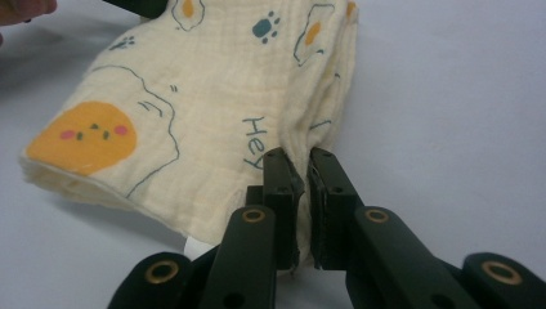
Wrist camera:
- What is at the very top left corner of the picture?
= part of a person's hand
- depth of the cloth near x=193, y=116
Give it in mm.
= 135
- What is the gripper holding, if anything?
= It is holding a cream cloth with a printed pattern.
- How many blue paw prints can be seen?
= There is one blue paw print.
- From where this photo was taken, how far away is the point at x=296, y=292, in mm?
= 108
